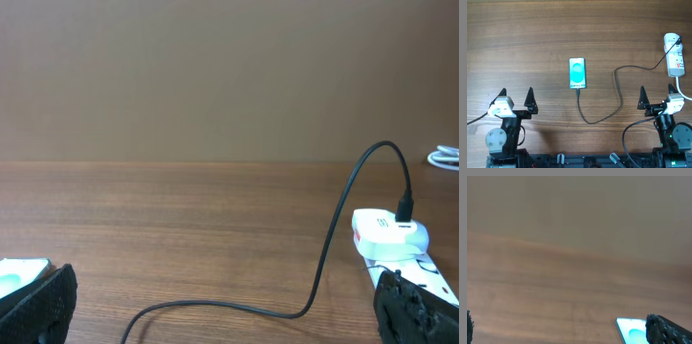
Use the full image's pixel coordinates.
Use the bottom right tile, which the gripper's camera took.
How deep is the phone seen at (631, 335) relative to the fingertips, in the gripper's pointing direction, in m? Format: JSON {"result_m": 0.186}
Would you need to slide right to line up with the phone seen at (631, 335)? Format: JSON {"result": true}
